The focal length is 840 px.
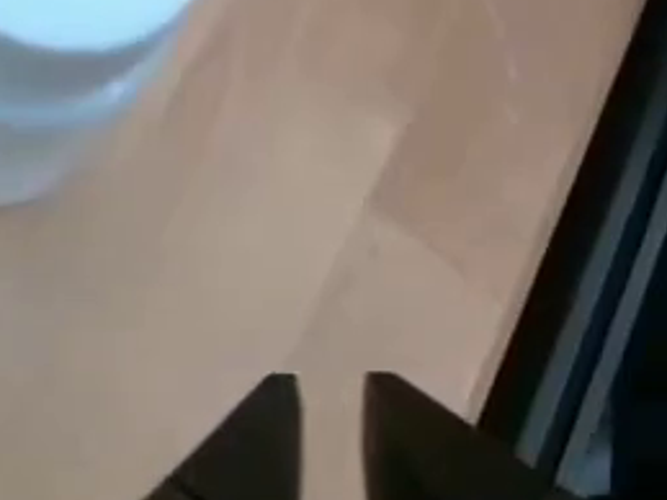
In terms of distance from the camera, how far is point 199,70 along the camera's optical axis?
0.173 meters

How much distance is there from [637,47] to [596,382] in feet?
0.337

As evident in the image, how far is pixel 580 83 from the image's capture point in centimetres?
23.8

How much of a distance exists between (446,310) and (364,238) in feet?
0.093

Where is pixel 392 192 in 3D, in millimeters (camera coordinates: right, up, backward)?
(13, 13, -196)

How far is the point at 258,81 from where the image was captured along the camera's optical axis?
18.0 centimetres

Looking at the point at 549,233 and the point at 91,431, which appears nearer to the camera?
the point at 91,431

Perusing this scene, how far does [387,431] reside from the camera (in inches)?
3.44

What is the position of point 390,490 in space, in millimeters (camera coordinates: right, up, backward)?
(6, -25, -86)

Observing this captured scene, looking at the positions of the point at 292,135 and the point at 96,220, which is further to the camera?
the point at 292,135

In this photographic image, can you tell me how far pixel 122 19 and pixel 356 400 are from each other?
110mm

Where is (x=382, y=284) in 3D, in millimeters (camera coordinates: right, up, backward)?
(10, -8, -191)

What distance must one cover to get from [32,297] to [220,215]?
0.042 metres

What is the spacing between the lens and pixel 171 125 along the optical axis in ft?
0.550

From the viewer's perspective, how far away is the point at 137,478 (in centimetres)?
15.3

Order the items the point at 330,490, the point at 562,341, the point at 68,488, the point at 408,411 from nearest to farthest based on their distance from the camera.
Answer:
the point at 408,411, the point at 68,488, the point at 330,490, the point at 562,341

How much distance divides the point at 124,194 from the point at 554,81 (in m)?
0.127

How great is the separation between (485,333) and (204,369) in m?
0.075

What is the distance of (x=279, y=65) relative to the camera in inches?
7.24

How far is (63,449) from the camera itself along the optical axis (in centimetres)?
14.6

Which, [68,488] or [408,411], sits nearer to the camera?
[408,411]

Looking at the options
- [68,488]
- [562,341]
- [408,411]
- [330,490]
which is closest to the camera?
[408,411]

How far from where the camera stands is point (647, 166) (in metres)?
0.247
